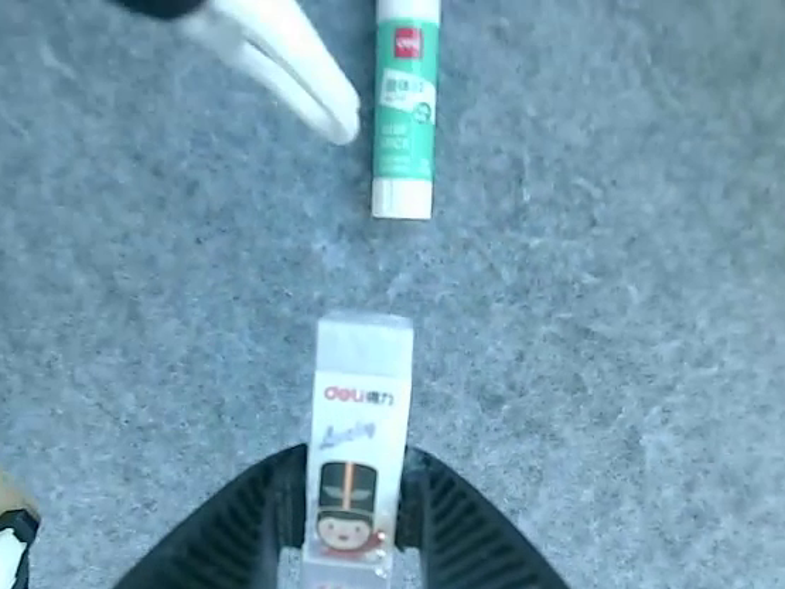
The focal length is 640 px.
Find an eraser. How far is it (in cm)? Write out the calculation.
Pixel: (364, 384)
Endpoints: (306, 480), (397, 486)
Size in the image = √((397 - 306)² + (486 - 480)²) = 91 px
Actual size ≈ 1.7 cm
Distance = focal length × actual size / size in the image = 640 × 1.7 / 91 = 12.0 cm
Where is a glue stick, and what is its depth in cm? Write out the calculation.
Pixel: (406, 115)
Endpoints: (374, 108), (434, 110)
Size in the image = √((434 - 374)² + (110 - 108)²) = 60 px
Actual size ≈ 2.0 cm
Distance = focal length × actual size / size in the image = 640 × 2.0 / 60 = 21.3 cm
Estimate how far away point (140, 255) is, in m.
0.23
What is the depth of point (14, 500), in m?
0.24
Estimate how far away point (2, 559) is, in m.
0.23
